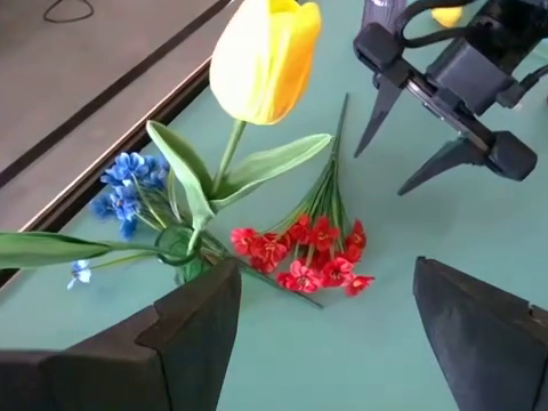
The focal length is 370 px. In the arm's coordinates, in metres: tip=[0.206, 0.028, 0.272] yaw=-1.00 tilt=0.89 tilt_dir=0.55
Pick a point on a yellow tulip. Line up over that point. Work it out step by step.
Yellow tulip: at (266, 43)
Spot straight below the gripper: (301, 379)
Gap right in the image ≈ -0.020 m
Gap up in the image ≈ 0.067 m
Image right, in the arm's axes = (cos(yaw), sin(yaw)) = (cos(-1.00), sin(-1.00)) = (0.540, -0.841)
Image up, in the arm's axes = (-sin(yaw), cos(yaw)) = (0.841, 0.540)
Move = gap right · image right + gap up · image up = -0.020 · (0.540, -0.841) + 0.067 · (0.841, 0.540) = (0.046, 0.053) m
New position = tip + move = (0.206, 0.028) + (0.046, 0.053) = (0.252, 0.081) m
Distance to move = √(0.046² + 0.053²) = 0.070 m
Lined up to begin with (within 0.02 m)? 0.070 ≥ 0.02, so no
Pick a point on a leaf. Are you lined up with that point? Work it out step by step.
Leaf: at (266, 164)
Spot straight below the gripper: (301, 379)
Gap right in the image ≈ -0.025 m
Gap up in the image ≈ 0.079 m
Image right, in the arm's axes = (cos(yaw), sin(yaw)) = (cos(-1.00), sin(-1.00)) = (0.540, -0.841)
Image up, in the arm's axes = (-sin(yaw), cos(yaw)) = (0.841, 0.540)
Move = gap right · image right + gap up · image up = -0.025 · (0.540, -0.841) + 0.079 · (0.841, 0.540) = (0.053, 0.064) m
New position = tip + move = (0.206, 0.028) + (0.053, 0.064) = (0.259, 0.092) m
Distance to move = √(0.053² + 0.064²) = 0.083 m
Lined up (within 0.02 m)? 0.083 ≥ 0.02, so no
